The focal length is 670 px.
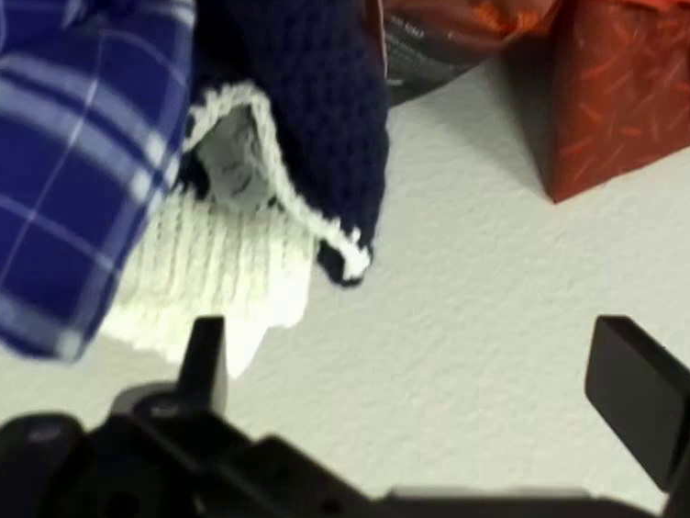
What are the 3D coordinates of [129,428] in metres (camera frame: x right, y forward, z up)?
(-0.036, 0.109, -0.028)

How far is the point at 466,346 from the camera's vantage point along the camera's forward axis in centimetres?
52.0

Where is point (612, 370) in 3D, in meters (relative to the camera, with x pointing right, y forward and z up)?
(0.058, 0.154, -0.025)

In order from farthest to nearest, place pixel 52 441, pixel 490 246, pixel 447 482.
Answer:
pixel 490 246 → pixel 447 482 → pixel 52 441

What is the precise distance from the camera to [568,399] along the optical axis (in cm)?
50.8

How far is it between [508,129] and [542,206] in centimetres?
8.2

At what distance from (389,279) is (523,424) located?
0.14 metres

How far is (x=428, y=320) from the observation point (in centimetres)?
52.6

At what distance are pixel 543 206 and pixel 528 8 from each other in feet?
0.63

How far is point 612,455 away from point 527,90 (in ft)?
1.08

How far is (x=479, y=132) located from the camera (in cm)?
61.6

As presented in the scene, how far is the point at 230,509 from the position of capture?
0.292 ft

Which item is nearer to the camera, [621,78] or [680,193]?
[621,78]

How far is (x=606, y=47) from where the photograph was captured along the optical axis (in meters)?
0.49

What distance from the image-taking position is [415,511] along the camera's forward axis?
0.310ft

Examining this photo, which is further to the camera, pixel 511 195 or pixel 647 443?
pixel 511 195

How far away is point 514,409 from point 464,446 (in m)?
0.05

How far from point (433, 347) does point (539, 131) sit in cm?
23.4

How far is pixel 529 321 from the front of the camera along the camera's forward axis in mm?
535

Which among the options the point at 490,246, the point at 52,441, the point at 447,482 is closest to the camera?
the point at 52,441

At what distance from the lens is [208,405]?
4.78 inches

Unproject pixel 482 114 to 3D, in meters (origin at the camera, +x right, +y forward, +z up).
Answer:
(0.122, 0.626, 0.131)
